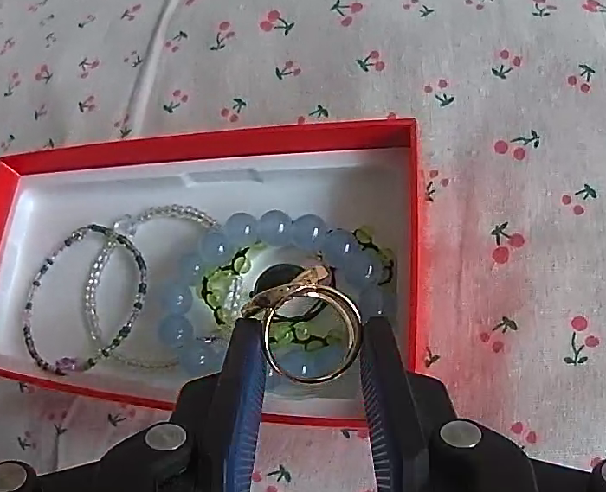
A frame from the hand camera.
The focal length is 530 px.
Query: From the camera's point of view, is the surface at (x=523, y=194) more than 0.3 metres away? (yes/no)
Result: no
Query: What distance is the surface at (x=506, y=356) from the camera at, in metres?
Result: 0.17 metres
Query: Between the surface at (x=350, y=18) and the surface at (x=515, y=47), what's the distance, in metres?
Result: 0.08 metres
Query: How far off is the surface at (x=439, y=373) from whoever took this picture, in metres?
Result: 0.18 metres
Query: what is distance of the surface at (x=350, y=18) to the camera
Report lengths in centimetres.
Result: 23 centimetres
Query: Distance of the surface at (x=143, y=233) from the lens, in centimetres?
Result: 20 centimetres
